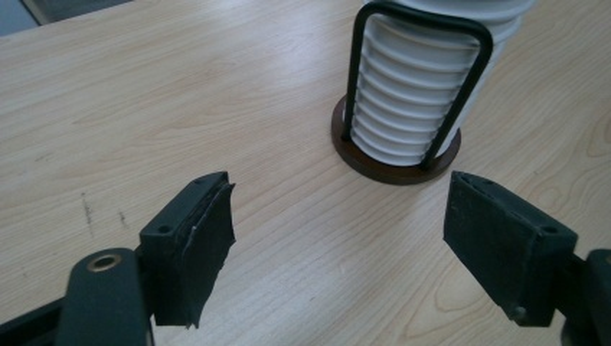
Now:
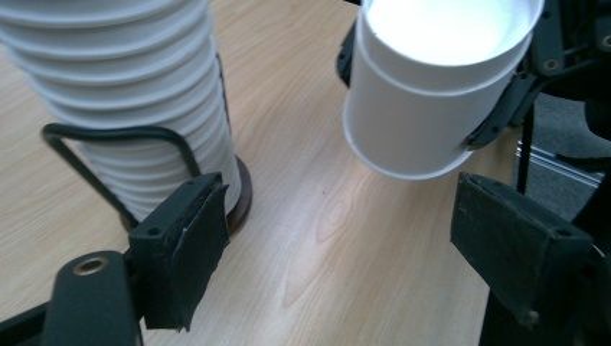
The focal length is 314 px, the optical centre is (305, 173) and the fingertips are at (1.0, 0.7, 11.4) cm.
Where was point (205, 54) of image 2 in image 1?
out of view
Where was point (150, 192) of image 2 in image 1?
[403, 101]
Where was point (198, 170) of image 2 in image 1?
[470, 91]
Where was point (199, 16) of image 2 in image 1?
out of view
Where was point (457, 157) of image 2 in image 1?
out of view
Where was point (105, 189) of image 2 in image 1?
[354, 91]
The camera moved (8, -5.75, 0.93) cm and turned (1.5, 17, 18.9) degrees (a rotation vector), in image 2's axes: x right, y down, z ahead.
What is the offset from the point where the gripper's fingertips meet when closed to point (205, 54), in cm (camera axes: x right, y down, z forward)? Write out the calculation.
Same point in image 1: out of view, so can't triangulate
Depth ≈ 15.3 cm
Right of the camera = (x - centre x) * depth / focal length = (205 - 305) * 15.3 / 314 = -4.9 cm
Down from the camera = (y - centre y) * depth / focal length = (54 - 173) * 15.3 / 314 = -5.8 cm
From the fingertips = (right, down, depth) - fingertips = (-4.9, -5.8, 15.3) - (1.0, 0.7, 11.4) = (-5.9, -6.5, 3.9) cm
Between the fingers? no
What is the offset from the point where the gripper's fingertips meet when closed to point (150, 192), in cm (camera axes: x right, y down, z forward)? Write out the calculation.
Same point in image 1: (403, 101)
Lens distortion: small
Without the rotation = (403, 101) rotated by (-1.5, -17, -18.9) degrees = (282, 100)
Shift in x = 282 - 150 = 132 px
Pixels from centre = 282 - 305 = -23 px
Depth = (focal length * move right - pixels from centre * move ahead) / shift = (314 * 8 - (-23) * 0.93) / 132 = (2512 - (-21.39)) / 132 = 2533.39 / 132 = 19.2 cm
Right of the camera = (x - centre x) * depth / focal length = (150 - 305) * 19.2 / 314 = -9.5 cm
Down from the camera = (y - centre y) * depth / focal length = (192 - 173) * 19.2 / 314 = 1.2 cm
From the fingertips = (right, down, depth) - fingertips = (-9.5, 1.2, 19.2) - (1.0, 0.7, 11.4) = (-10.5, 0.5, 7.8) cm
Between the fingers? no
